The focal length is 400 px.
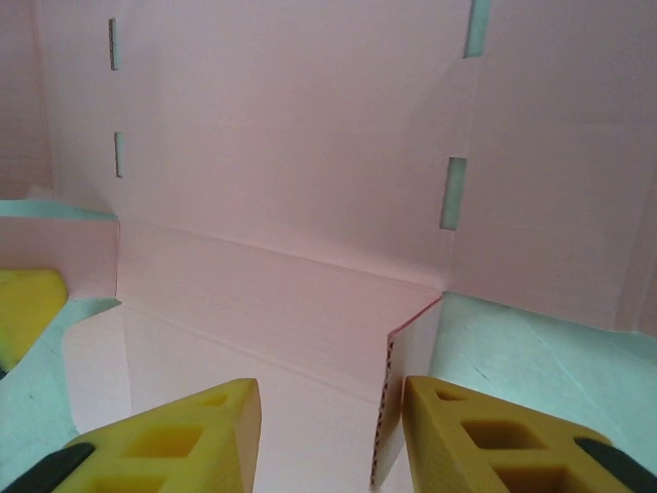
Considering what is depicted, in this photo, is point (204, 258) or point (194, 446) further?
point (204, 258)

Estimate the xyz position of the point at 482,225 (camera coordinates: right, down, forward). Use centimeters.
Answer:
(4.4, -0.6, 11.1)

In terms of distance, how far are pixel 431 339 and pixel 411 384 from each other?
38 millimetres

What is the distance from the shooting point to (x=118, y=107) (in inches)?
6.85

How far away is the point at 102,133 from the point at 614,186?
195 millimetres

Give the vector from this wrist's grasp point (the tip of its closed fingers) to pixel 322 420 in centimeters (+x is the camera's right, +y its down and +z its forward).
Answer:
(-0.2, 2.9, 5.7)

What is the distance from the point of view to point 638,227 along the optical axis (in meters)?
0.09

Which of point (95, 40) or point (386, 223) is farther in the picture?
point (95, 40)

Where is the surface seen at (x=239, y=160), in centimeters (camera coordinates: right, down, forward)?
(-3.1, -3.2, 14.7)

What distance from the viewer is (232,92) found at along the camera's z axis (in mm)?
143

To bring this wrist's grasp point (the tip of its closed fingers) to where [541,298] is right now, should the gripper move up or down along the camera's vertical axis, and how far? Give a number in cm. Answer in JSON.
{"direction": "up", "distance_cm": 2.2}

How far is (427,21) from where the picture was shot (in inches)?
4.26

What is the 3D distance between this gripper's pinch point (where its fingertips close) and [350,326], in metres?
0.05

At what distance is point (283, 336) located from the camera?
152 mm

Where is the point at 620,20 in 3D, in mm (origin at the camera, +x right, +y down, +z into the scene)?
(66, -51, 89)

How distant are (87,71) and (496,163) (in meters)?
0.18

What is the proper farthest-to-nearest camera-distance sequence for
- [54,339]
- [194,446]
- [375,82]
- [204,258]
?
[54,339]
[204,258]
[375,82]
[194,446]

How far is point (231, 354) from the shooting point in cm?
16.7

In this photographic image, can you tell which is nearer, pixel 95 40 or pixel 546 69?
pixel 546 69

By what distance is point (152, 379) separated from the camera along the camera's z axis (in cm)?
19.7

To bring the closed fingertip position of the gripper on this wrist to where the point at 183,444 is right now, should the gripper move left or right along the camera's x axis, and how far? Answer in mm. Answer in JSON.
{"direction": "left", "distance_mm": 27}

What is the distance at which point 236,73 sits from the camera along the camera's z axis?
5.55 inches

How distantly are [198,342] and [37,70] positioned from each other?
155 millimetres

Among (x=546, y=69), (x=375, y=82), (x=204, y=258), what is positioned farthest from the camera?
(x=204, y=258)

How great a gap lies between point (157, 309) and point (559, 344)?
160mm

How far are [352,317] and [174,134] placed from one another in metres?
0.10

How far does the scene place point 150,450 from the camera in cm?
7.0
